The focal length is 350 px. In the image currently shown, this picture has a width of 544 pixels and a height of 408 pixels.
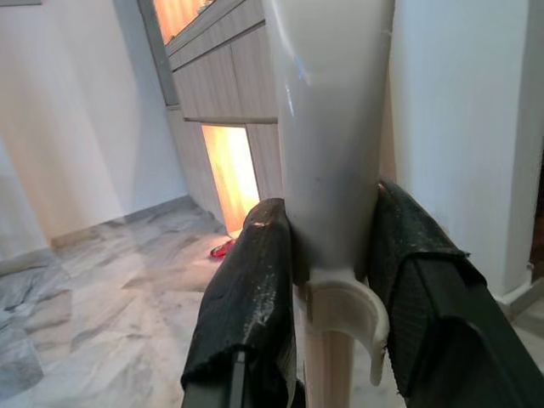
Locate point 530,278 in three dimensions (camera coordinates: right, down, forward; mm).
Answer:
(915, 281, 1219)

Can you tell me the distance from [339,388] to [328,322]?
0.150 ft

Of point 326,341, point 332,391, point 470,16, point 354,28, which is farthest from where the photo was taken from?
point 470,16

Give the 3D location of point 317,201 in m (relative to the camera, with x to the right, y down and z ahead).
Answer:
(0.009, 0.000, 0.073)

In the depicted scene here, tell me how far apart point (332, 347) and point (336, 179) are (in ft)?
0.160

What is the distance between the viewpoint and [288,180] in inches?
2.99

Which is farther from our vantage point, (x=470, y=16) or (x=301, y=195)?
(x=470, y=16)

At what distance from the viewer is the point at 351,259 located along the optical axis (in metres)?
0.076

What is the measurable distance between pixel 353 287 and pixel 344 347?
0.031 metres

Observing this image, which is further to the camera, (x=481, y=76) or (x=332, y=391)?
(x=481, y=76)

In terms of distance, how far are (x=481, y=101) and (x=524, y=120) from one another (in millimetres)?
126

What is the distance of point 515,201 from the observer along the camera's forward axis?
1040 mm

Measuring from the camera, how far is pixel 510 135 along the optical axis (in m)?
0.988

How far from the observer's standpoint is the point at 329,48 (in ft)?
0.212

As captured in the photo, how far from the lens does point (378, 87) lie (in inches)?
2.63

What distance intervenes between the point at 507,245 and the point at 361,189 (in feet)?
4.164

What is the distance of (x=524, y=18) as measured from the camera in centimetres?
89.3

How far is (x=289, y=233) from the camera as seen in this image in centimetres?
7.6

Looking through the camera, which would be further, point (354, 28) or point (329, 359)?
point (329, 359)

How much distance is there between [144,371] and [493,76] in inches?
59.41

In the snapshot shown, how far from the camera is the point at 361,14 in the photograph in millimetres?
62

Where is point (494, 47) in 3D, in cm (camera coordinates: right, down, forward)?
(61.6, -42.3, 95.8)

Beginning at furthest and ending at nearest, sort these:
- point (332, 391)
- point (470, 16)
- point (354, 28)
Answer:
point (470, 16) → point (332, 391) → point (354, 28)
